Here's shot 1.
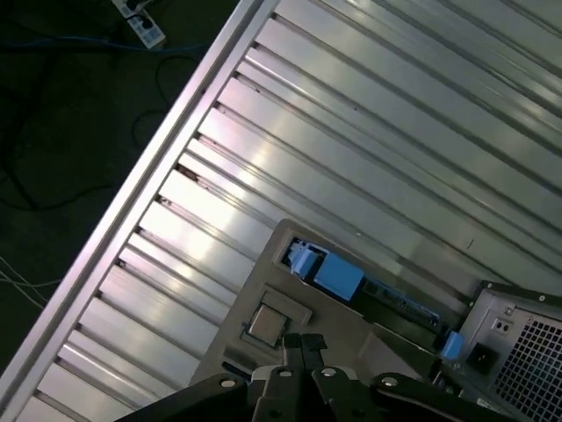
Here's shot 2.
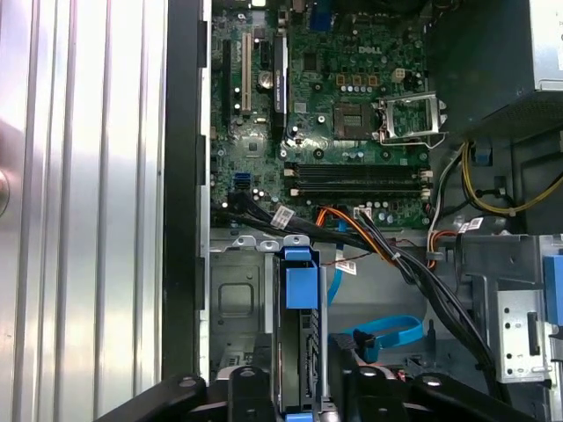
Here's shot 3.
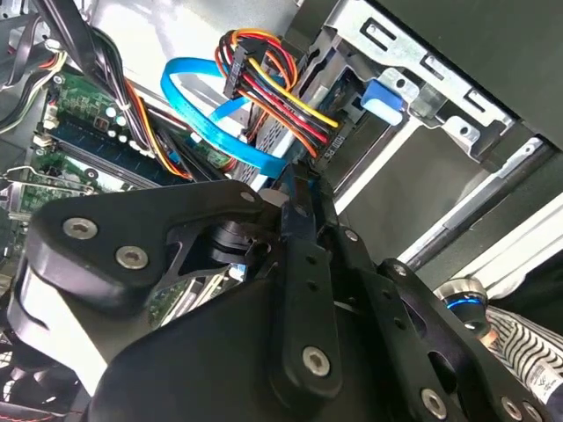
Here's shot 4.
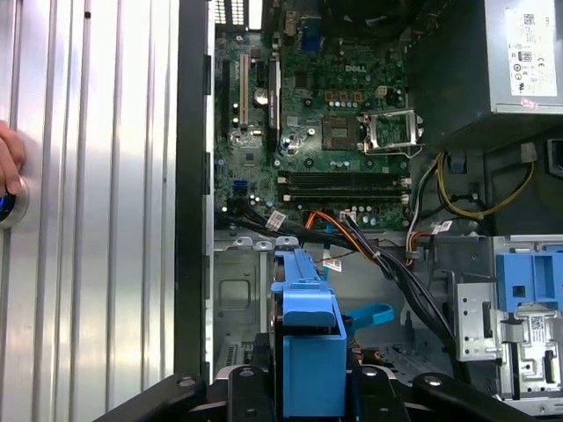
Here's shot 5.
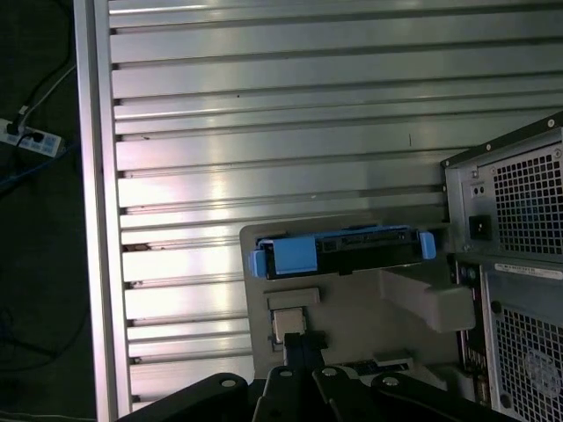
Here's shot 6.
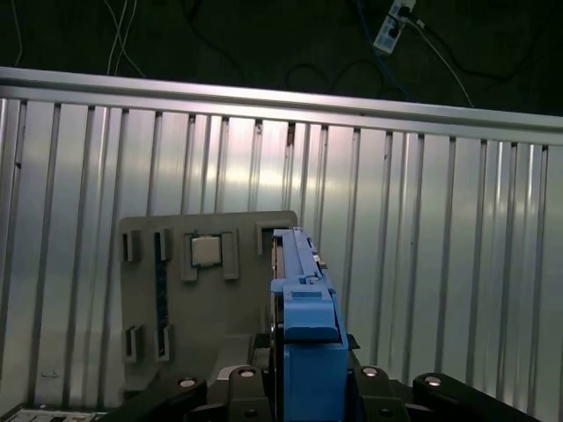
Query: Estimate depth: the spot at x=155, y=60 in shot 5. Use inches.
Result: 15.1
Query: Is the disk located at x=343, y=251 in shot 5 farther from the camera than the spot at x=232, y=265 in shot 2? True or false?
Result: False.
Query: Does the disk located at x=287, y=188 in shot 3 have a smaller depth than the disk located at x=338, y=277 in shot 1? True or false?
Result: True.
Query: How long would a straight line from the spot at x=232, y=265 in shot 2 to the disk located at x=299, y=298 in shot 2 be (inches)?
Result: 6.4
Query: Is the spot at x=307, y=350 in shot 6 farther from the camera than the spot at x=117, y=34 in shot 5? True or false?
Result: False.
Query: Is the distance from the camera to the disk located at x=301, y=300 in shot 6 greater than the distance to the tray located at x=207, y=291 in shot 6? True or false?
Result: False.
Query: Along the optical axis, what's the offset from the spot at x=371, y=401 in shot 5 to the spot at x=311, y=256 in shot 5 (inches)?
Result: 4.9
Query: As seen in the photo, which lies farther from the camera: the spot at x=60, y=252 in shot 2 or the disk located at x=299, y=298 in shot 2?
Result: spot at x=60, y=252 in shot 2
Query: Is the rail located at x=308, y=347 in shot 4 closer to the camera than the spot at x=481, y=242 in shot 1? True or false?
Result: True.
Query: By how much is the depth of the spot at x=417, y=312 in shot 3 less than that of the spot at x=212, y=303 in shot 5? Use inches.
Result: 10.6
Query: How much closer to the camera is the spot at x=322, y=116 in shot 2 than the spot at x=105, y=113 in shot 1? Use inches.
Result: 32.3
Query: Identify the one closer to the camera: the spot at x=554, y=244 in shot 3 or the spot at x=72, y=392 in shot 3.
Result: spot at x=72, y=392 in shot 3
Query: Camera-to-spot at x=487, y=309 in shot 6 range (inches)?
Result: 16.8
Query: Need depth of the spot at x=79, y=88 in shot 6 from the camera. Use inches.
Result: 16.3
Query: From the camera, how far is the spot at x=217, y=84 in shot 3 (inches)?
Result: 11.2
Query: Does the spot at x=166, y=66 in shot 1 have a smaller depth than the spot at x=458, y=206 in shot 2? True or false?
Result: False.
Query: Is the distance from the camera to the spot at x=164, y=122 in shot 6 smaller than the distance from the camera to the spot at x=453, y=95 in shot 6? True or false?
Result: True.
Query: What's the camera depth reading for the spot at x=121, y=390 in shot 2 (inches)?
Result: 14.3
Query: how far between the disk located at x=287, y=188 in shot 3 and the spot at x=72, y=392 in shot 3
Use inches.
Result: 11.8
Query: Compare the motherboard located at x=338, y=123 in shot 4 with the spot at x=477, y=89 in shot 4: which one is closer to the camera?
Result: spot at x=477, y=89 in shot 4
